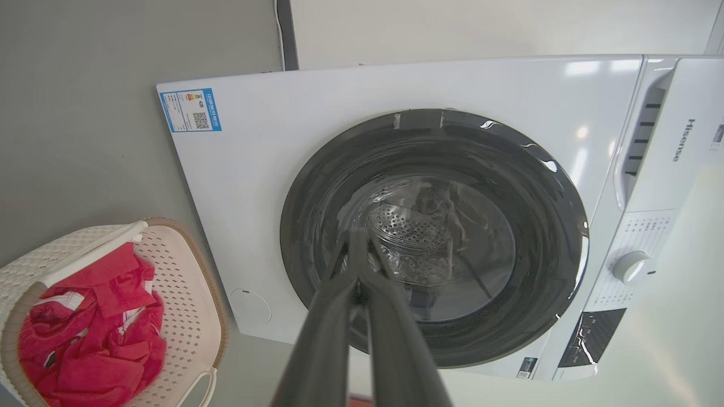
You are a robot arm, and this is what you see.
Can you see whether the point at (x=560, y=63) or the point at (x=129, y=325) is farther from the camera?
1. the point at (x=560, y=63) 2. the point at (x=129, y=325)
2.

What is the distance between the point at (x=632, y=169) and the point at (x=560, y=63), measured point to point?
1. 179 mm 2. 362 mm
1.

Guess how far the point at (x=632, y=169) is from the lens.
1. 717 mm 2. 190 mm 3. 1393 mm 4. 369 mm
4.

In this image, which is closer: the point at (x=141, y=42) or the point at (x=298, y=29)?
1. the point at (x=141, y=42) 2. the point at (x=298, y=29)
1.

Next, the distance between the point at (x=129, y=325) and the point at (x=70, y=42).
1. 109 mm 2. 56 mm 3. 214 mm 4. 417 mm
4.

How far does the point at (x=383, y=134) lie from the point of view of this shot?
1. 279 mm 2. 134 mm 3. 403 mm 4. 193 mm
3.

